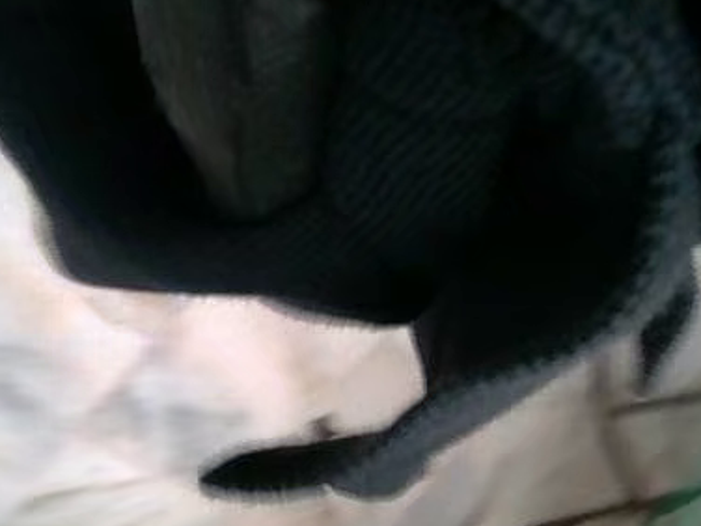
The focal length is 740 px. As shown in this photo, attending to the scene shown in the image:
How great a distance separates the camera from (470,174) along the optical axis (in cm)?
6.5

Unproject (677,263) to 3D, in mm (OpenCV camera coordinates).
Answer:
(27, 0, 65)

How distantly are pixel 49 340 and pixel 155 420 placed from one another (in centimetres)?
18.3

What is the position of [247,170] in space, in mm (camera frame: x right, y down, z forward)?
(-9, -8, 65)

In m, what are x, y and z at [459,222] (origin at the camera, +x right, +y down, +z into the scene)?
(0.009, -0.003, 0.067)

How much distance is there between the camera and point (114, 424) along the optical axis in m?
0.871

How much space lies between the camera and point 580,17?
0.064 m

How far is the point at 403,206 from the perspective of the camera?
66mm

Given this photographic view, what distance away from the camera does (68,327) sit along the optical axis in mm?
785

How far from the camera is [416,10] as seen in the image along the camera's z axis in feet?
0.210

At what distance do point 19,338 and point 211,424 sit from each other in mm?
282

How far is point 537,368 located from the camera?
63 millimetres

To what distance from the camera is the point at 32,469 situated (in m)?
0.846

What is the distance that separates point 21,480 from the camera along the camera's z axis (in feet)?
2.771

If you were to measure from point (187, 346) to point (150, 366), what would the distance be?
0.165 ft
